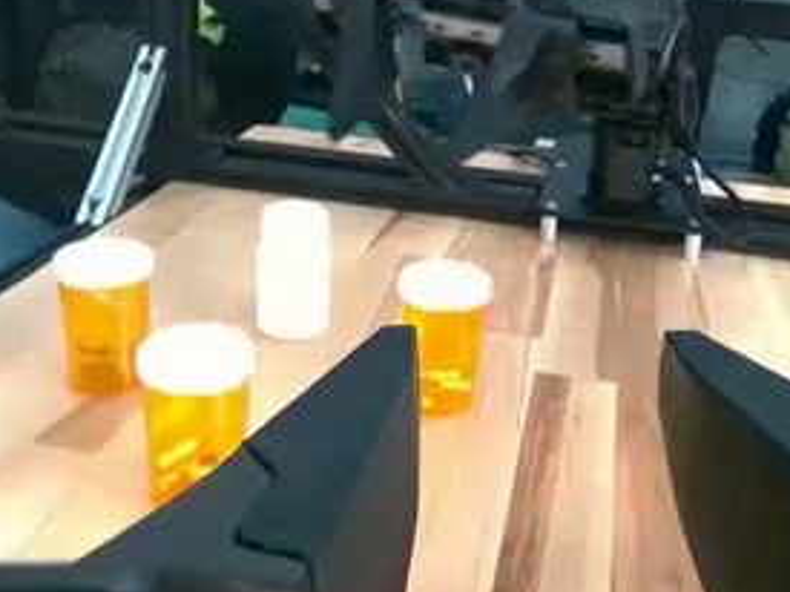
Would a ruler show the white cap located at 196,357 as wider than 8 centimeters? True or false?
false

